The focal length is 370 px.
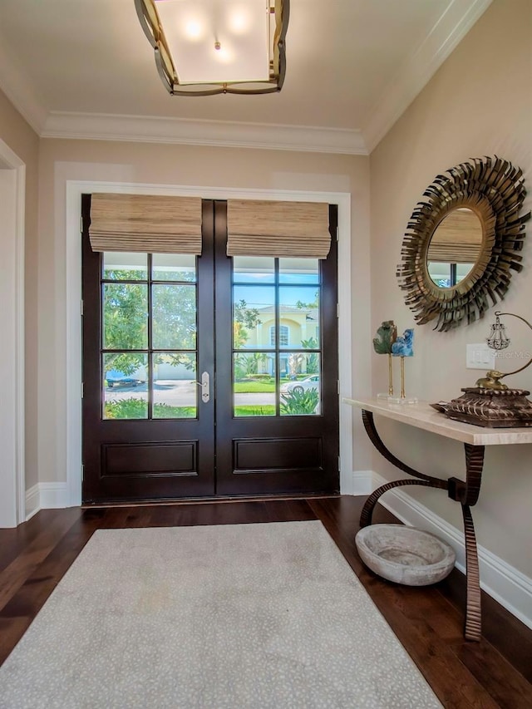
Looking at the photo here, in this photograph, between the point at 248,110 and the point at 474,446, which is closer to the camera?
the point at 474,446

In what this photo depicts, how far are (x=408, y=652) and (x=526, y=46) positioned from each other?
2.43 metres

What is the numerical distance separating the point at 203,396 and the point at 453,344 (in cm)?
177

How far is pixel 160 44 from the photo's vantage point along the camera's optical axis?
5.32 feet

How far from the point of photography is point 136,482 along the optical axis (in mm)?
2799

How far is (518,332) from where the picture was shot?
1.56 meters

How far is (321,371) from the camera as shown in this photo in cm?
295

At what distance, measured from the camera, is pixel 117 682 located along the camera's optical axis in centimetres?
122

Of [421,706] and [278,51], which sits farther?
[278,51]

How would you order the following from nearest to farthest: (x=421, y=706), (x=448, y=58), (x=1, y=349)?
(x=421, y=706)
(x=448, y=58)
(x=1, y=349)

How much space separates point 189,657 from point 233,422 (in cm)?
165

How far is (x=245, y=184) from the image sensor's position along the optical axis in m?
2.86

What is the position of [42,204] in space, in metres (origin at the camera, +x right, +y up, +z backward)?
(-1.65, 1.11, -2.71)

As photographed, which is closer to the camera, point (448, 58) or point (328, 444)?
point (448, 58)

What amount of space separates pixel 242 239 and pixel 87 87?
4.51ft

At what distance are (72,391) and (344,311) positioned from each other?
217 cm

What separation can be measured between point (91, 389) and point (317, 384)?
174 centimetres

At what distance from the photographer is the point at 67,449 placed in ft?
8.96

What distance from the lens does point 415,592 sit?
1.70 metres

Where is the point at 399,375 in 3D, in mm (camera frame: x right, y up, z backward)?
(941, -147, -2588)

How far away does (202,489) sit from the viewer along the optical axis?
2.85 m

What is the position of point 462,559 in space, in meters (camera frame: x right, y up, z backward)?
(1.01, -1.06, -1.89)

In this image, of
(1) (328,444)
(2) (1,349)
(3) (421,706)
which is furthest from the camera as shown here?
(1) (328,444)
